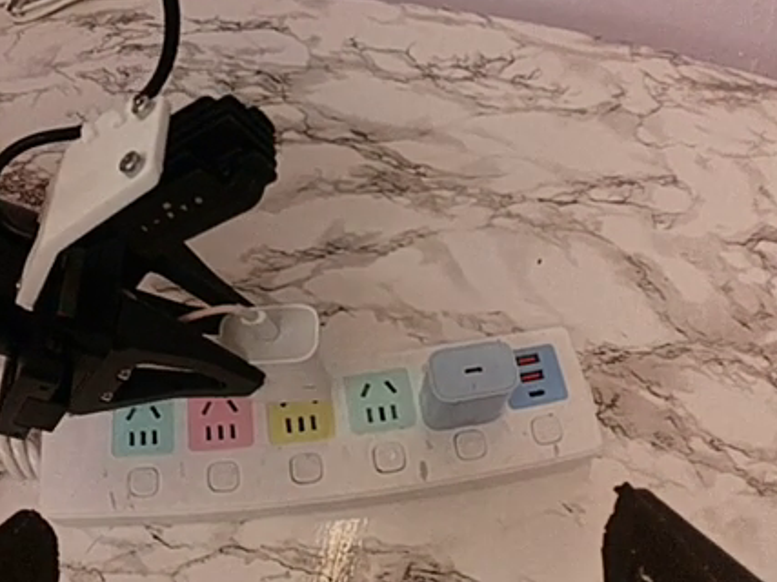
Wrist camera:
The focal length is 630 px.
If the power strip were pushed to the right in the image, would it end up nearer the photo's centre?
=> Yes.
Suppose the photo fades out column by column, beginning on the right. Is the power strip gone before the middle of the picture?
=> No.
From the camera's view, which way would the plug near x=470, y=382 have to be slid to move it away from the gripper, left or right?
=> Right.
